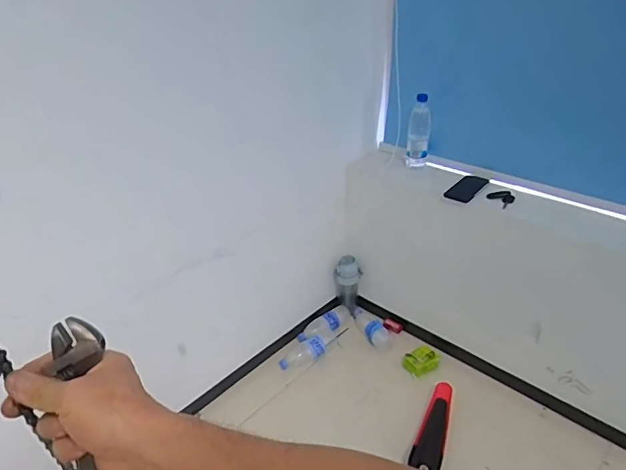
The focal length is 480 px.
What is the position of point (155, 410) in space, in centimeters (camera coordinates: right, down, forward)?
(-12.2, 13.6, 37.4)

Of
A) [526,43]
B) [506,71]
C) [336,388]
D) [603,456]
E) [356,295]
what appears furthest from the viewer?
[356,295]

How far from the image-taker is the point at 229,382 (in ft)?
4.65

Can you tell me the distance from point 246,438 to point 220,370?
108.1cm

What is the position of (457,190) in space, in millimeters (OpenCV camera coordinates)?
(394, -121, 1319)

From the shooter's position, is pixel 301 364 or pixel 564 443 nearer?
pixel 564 443

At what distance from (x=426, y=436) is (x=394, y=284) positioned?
1.723 feet

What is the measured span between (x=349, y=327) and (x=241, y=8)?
107.0cm

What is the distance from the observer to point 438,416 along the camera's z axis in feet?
4.41

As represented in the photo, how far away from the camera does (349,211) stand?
63.44 inches

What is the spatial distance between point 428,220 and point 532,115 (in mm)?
420

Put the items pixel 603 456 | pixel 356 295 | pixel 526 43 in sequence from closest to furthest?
pixel 526 43 < pixel 603 456 < pixel 356 295

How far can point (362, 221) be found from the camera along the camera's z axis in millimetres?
1600

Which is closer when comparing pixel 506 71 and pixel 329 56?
pixel 506 71

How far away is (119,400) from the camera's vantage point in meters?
0.37

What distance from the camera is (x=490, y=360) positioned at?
1.53 meters

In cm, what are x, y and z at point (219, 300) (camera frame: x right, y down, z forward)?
(-27.2, 19.2, 141.5)

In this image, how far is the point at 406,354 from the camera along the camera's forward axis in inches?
61.09

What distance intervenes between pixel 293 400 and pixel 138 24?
1223 mm

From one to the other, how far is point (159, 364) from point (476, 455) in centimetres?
86.3

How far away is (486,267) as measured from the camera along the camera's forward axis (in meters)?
1.37

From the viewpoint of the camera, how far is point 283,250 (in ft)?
5.07

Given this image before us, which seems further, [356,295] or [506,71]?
[356,295]
